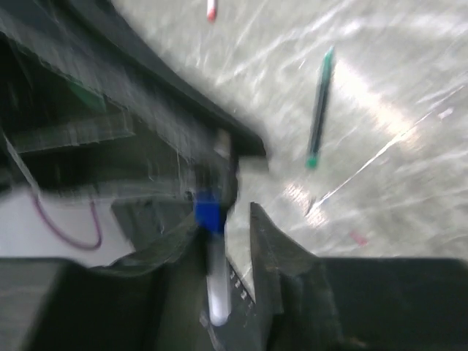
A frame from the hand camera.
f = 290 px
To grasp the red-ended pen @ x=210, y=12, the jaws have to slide left.
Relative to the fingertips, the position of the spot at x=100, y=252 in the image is lower.
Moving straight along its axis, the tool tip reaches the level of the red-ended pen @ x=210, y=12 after 317 millimeters.
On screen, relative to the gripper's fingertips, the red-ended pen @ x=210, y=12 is higher.
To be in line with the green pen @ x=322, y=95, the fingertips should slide 88 millimeters to the right.
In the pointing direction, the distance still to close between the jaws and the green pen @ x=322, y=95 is 166 millimeters.
